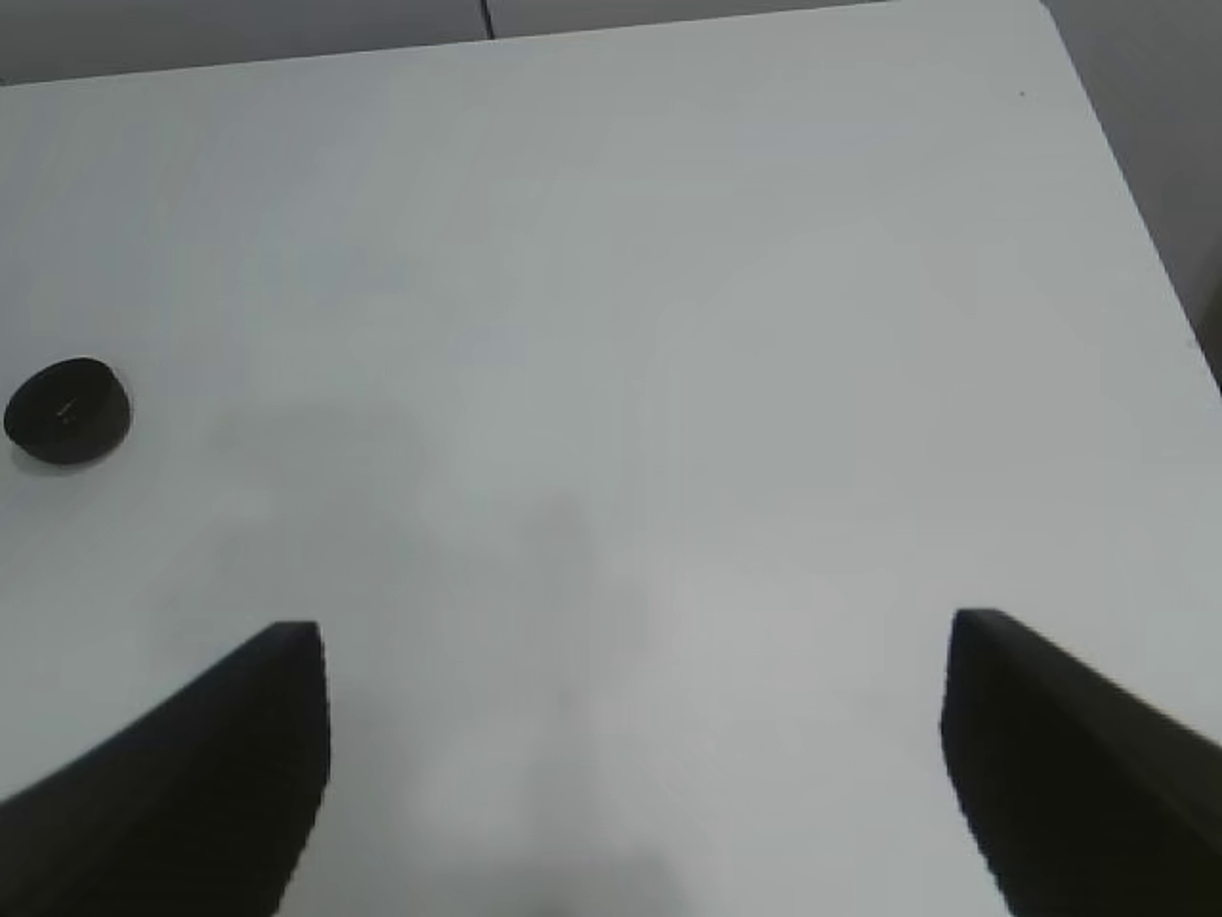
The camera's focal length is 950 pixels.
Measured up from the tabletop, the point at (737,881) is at 0.0 cm.
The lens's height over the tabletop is 34.9 cm.
